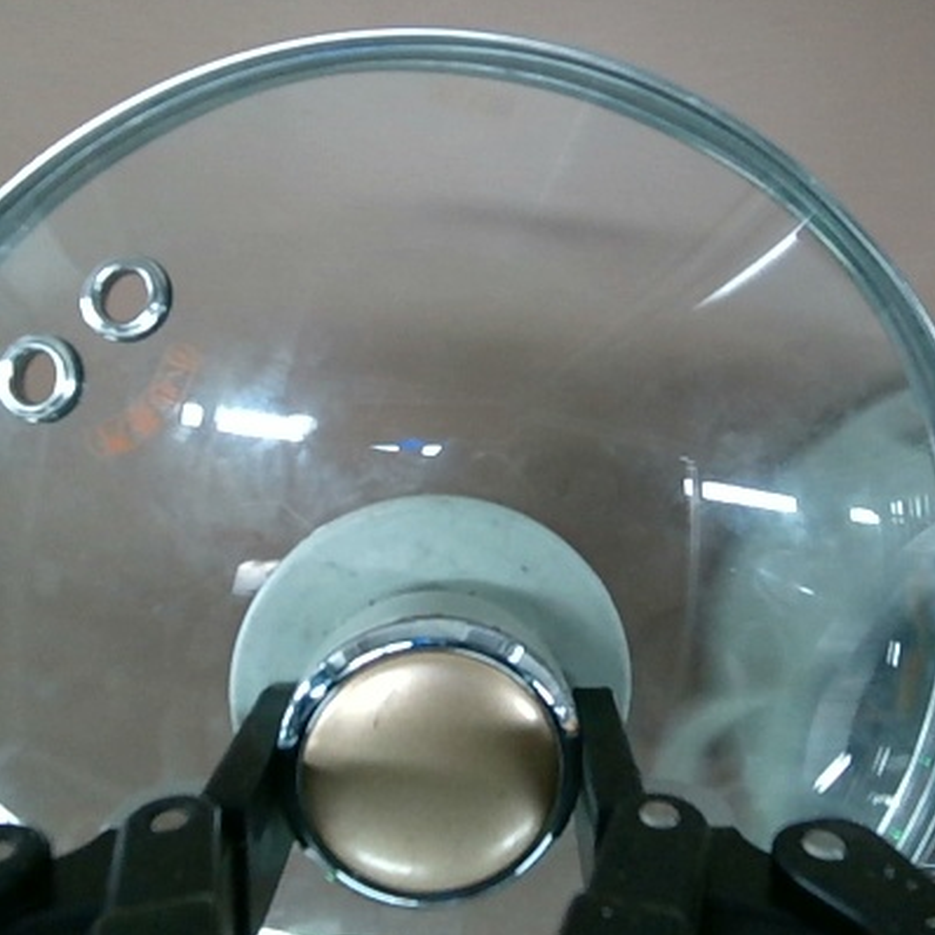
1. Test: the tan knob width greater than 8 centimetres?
no
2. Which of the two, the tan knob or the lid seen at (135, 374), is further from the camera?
lid
